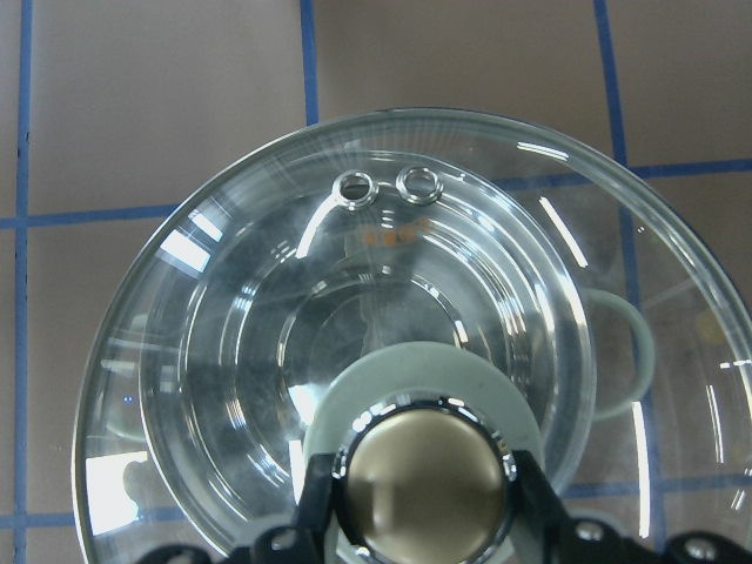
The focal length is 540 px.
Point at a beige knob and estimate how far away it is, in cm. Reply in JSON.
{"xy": [424, 496], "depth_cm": 13.5}
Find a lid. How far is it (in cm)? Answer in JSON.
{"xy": [565, 229], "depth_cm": 22.3}
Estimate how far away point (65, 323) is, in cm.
42.5
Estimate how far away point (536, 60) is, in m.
0.43
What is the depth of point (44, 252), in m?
0.43
